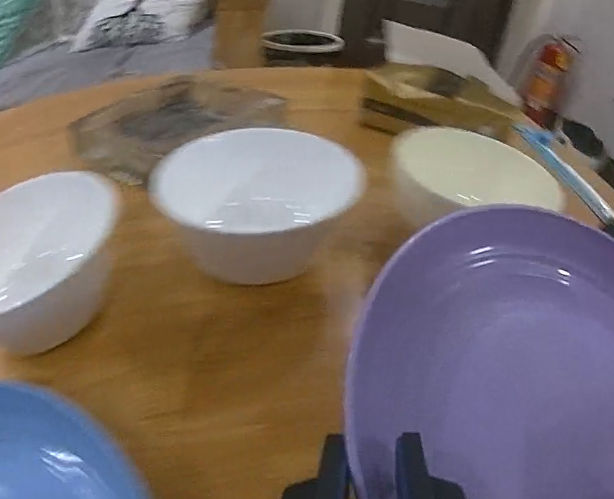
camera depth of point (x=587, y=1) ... 147.8 cm
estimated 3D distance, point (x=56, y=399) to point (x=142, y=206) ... 19.1 cm
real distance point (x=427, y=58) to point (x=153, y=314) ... 36.0 cm
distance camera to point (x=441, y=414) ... 14.2 cm
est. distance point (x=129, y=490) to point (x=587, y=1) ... 227.2 cm
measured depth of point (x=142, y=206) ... 32.8 cm
